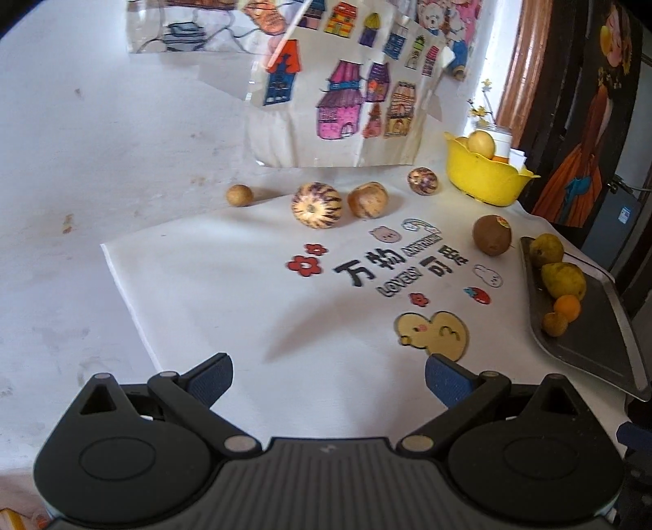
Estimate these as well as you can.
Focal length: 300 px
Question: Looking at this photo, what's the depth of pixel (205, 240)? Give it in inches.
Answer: 10.5 in

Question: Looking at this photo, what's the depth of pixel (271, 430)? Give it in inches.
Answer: 5.8 in

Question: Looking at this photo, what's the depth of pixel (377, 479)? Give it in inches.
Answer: 1.9 in

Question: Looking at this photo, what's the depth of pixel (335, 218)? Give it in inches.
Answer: 12.0 in

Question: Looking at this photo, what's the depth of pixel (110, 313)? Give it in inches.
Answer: 10.9 in

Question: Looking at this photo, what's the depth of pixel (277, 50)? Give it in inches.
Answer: 9.5 in

